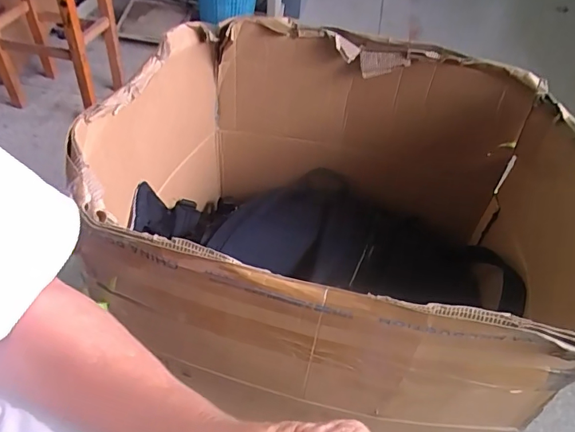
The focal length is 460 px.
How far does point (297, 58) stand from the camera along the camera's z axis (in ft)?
2.844

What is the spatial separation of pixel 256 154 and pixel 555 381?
28.56 inches

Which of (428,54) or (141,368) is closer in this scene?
(141,368)

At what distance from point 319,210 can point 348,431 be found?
0.736 meters

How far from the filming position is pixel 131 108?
0.693m

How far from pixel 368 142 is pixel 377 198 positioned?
5.81 inches

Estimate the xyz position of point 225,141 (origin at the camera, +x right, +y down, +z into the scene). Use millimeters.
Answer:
(-131, -160, 1003)

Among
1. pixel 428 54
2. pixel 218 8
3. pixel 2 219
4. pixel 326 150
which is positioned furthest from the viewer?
pixel 218 8

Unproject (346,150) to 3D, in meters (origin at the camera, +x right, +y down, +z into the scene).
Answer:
(0.128, -0.141, 0.985)

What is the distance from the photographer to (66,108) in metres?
1.760

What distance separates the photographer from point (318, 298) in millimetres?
415

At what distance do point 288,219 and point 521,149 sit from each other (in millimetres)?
452

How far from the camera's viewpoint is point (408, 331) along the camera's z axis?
0.420 metres

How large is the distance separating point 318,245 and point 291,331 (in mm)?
465

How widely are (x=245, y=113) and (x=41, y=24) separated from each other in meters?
1.131

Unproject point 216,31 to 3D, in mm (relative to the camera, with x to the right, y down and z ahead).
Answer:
(-121, -316, 807)

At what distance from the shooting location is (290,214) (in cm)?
93.1

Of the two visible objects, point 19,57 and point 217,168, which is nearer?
point 217,168

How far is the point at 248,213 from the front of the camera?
0.991m

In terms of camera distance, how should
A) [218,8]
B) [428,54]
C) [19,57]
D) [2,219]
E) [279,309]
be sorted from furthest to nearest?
[218,8]
[19,57]
[428,54]
[279,309]
[2,219]

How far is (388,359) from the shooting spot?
462mm

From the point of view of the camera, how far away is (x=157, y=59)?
28.17 inches
